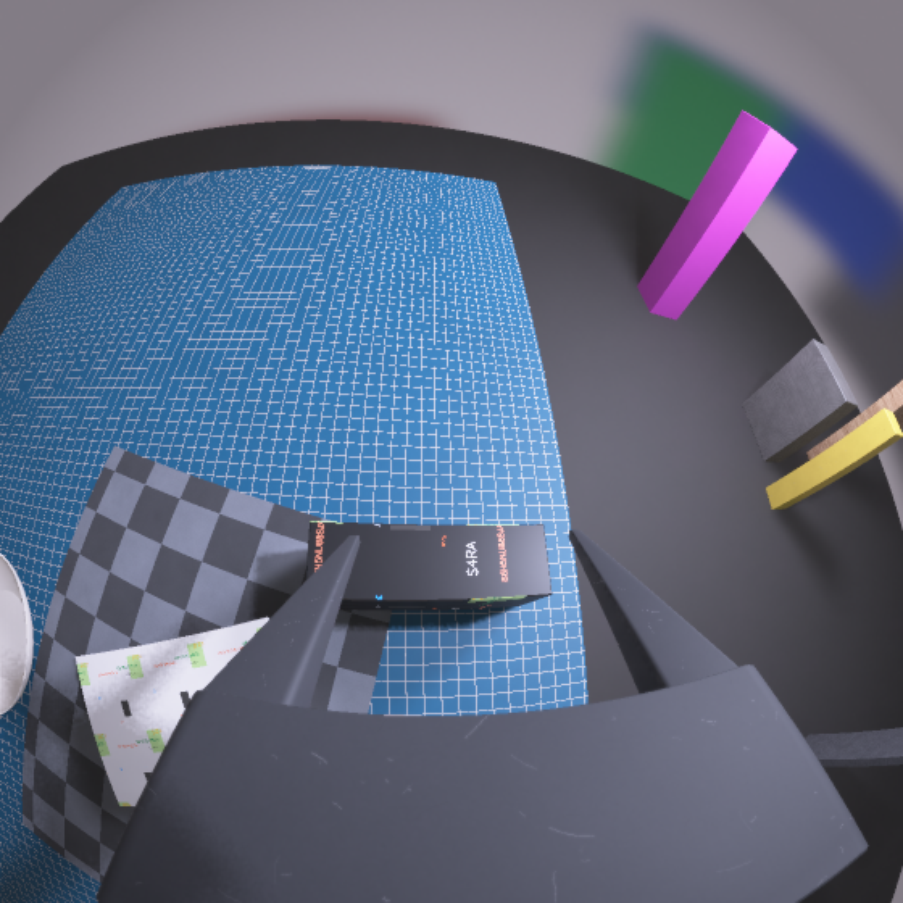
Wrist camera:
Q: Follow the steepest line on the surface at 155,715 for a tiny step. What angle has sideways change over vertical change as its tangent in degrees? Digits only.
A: 90
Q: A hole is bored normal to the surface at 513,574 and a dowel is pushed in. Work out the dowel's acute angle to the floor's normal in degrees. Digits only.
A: 0
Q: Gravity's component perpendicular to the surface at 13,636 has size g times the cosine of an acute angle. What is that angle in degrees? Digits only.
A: 0
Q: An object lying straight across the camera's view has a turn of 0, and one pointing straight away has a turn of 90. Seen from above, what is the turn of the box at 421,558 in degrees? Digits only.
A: 3
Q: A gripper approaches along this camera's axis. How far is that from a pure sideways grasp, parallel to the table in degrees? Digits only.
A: 60
